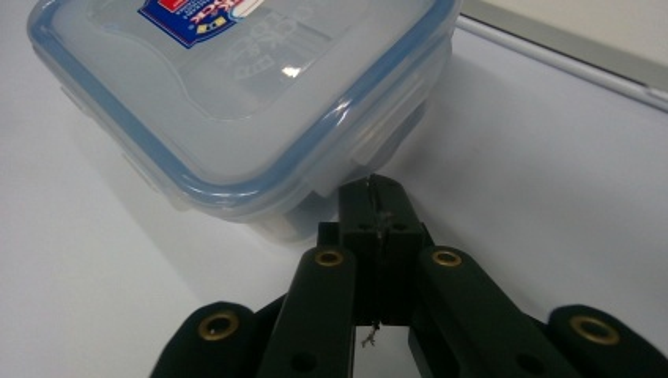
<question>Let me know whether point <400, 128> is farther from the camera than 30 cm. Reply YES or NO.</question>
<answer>NO</answer>
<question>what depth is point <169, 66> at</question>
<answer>Estimated at 10.0 cm.</answer>
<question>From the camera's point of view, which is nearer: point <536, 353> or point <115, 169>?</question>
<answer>Point <536, 353>, I think.</answer>
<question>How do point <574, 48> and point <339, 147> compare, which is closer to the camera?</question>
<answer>Point <339, 147> is closer to the camera.</answer>
